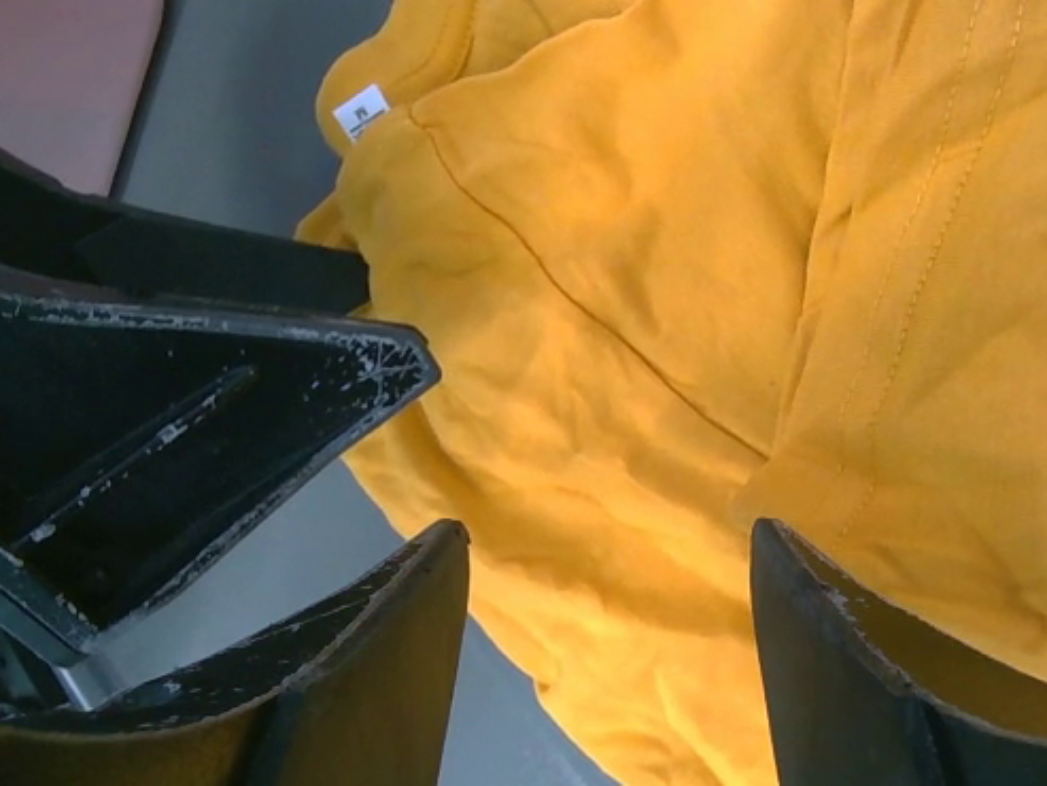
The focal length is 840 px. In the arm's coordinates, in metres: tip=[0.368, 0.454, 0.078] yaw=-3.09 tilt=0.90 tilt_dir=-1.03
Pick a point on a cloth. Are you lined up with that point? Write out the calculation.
Cloth: at (871, 226)
Spot straight below the gripper: (708, 497)
Error right in the picture ≈ 0.035 m
Error up in the picture ≈ 0.056 m
Picture right, in the arm's axes = (cos(yaw), sin(yaw)) = (cos(-3.09), sin(-3.09)) = (-0.999, -0.052)
Picture up, in the arm's axes = (-sin(yaw), cos(yaw)) = (0.052, -0.999)
Move = error right · picture right + error up · picture up = 0.035 · (-0.999, -0.052) + 0.056 · (0.052, -0.999) = (-0.032, -0.058) m
New position = tip + move = (0.368, 0.454) + (-0.032, -0.058) = (0.336, 0.396) m
Length of the move = √((-0.032)² + (-0.058)²) = 0.066 m
Lined up (within 0.02 m)? 0.066 ≥ 0.02, so no
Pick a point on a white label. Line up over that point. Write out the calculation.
White label: at (366, 107)
Spot straight below the gripper: (708, 497)
Error right in the picture ≈ -0.100 m
Error up in the picture ≈ 0.095 m
Picture right, in the arm's axes = (cos(yaw), sin(yaw)) = (cos(-3.09), sin(-3.09)) = (-0.999, -0.052)
Picture up, in the arm's axes = (-sin(yaw), cos(yaw)) = (0.052, -0.999)
Move = error right · picture right + error up · picture up = -0.100 · (-0.999, -0.052) + 0.095 · (0.052, -0.999) = (0.105, -0.090) m
New position = tip + move = (0.368, 0.454) + (0.105, -0.090) = (0.473, 0.364) m
Length of the move = √(0.105² + (-0.090)²) = 0.138 m
Lined up before the move (within 0.02 m)? 0.138 ≥ 0.02, so no
